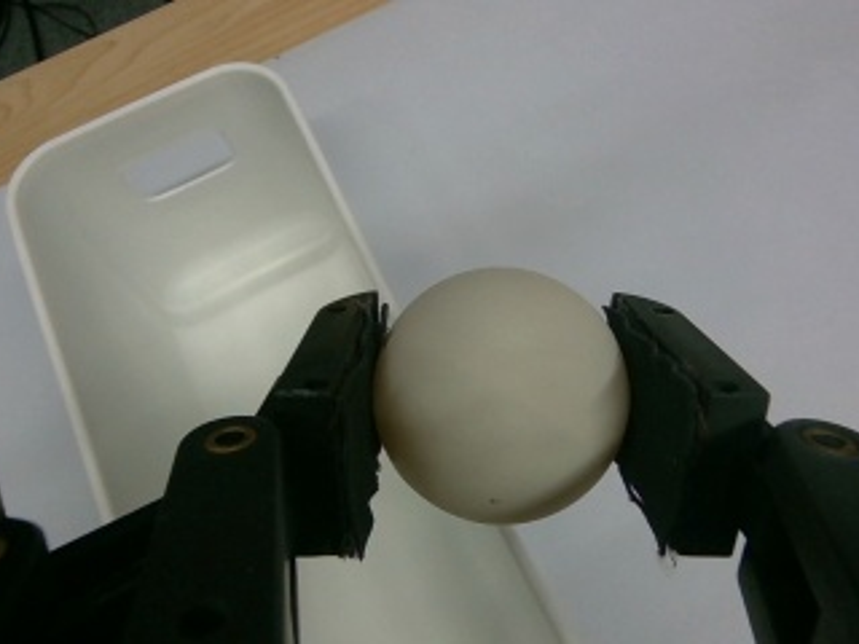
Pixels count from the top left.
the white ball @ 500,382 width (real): 3.9 centimeters
